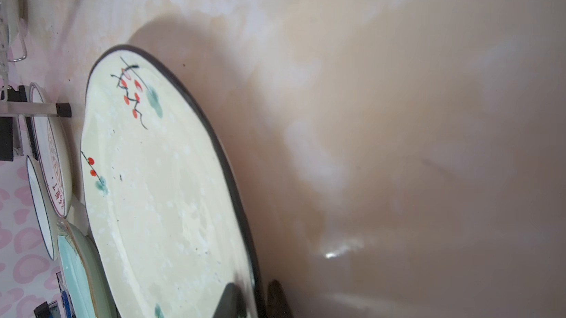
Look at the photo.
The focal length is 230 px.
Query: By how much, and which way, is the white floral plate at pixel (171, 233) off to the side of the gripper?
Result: Lining my fingers up with the white floral plate at pixel (171, 233) takes a sideways move of 46 millimeters to the left.
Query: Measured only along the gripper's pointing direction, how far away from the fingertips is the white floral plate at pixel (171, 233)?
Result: The along-axis distance from the fingertips to the white floral plate at pixel (171, 233) works out to 43 millimeters.
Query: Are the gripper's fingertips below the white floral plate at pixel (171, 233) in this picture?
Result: Yes.
